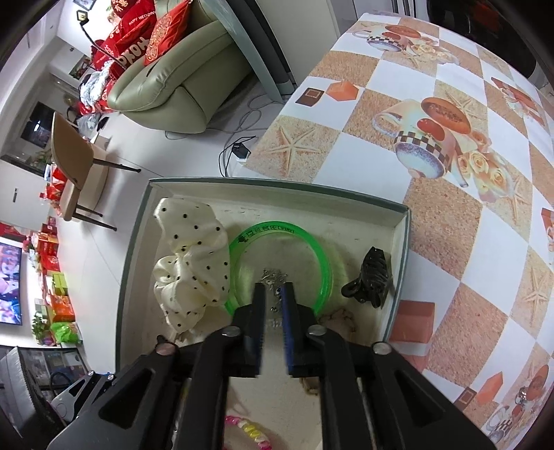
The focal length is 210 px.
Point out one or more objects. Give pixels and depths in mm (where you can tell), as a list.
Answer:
- silver chain (276,277)
- green bangle (322,259)
- patterned tablecloth (449,173): 115 mm

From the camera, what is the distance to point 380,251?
122 millimetres

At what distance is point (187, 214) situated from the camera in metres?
0.12

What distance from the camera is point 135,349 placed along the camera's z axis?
0.17 meters

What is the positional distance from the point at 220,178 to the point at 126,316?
163 mm

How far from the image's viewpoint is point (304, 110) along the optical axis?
16.9 cm

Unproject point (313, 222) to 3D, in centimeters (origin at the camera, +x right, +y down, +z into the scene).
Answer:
(2.8, -1.0, 14.2)

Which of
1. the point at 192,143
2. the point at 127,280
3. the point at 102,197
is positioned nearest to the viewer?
the point at 127,280

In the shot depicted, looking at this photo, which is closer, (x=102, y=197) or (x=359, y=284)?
(x=359, y=284)

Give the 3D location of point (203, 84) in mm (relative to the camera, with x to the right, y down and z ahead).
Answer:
(-261, -584, 634)

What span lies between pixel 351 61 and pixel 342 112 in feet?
0.29

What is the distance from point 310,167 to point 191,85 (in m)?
0.73

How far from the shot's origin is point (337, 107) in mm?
158

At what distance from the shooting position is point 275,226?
142 mm

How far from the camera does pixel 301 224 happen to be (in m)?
0.15

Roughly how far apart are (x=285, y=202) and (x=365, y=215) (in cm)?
5.4

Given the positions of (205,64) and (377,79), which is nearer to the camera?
(377,79)

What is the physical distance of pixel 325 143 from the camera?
0.512 feet
